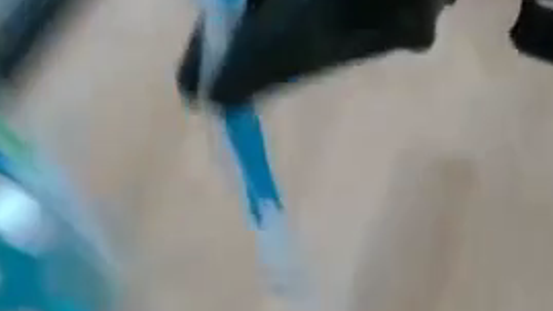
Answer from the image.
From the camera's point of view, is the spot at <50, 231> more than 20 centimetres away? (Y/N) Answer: Y
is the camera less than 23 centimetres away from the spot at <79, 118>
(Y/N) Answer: N
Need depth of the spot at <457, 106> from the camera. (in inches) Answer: 17.0 inches
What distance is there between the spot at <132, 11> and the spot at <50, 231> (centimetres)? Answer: 28.3 centimetres
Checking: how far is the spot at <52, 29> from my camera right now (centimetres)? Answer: 55.8 centimetres
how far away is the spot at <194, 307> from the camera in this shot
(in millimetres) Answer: 368 millimetres
